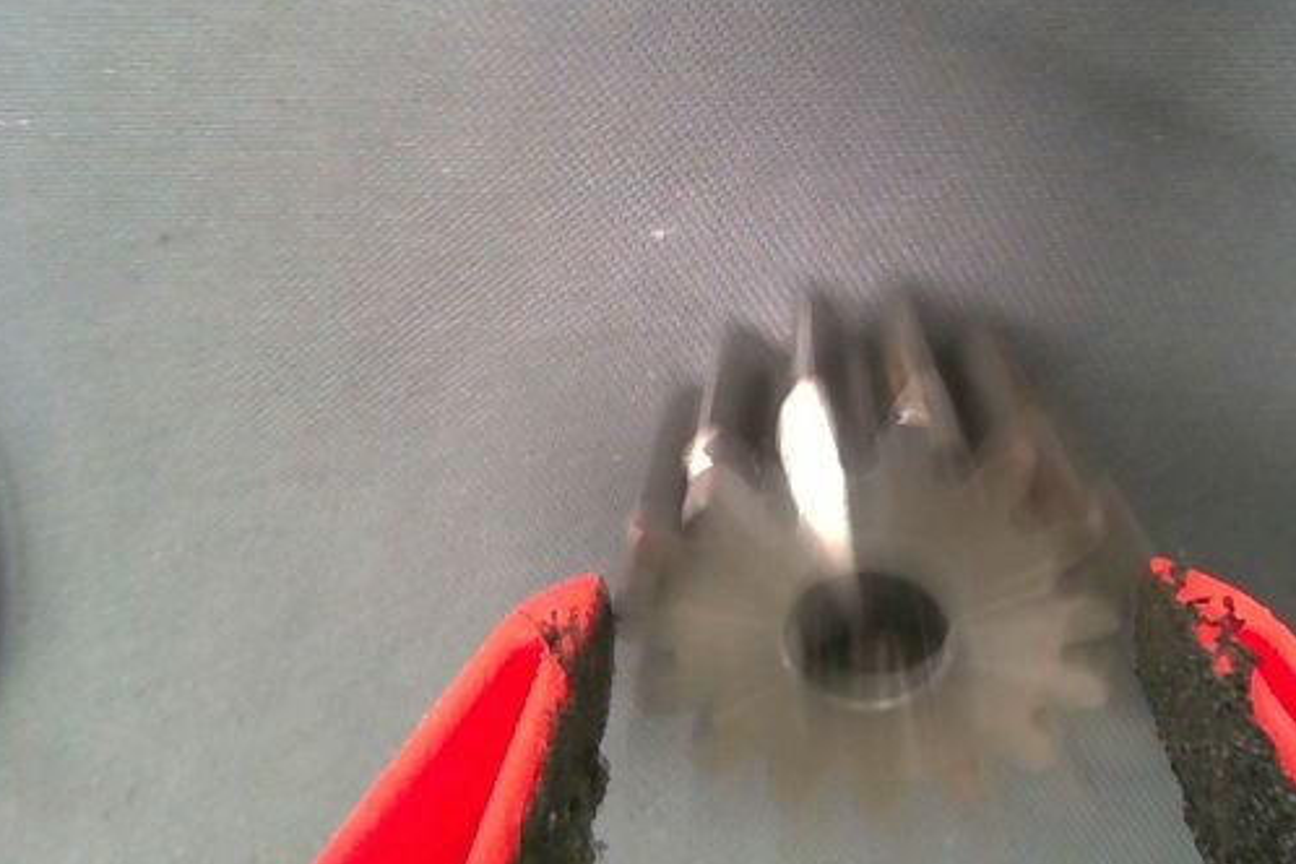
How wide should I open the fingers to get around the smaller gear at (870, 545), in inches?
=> 1.7 in
